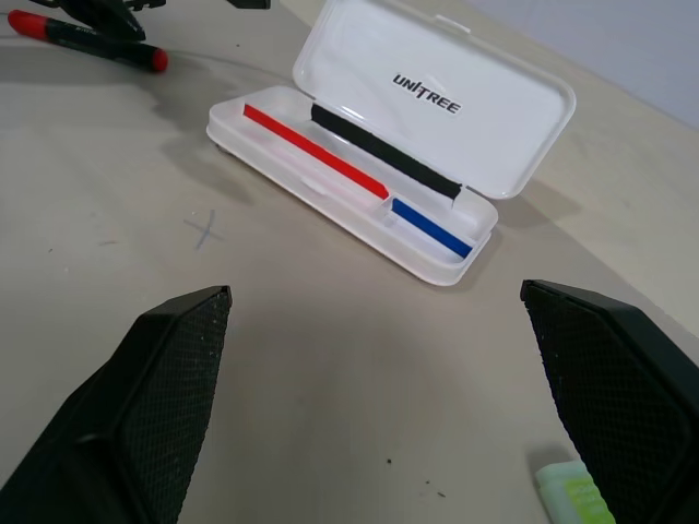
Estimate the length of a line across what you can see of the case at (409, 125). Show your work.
Actual size ≈ 17.1 cm
Opposite edges: (301, 54), (514, 195)
Size in the image = √((514 − 301)² + (195 − 54)²) = 255 px
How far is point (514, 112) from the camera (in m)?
0.243
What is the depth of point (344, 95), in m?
0.293
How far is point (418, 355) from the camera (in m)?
0.196
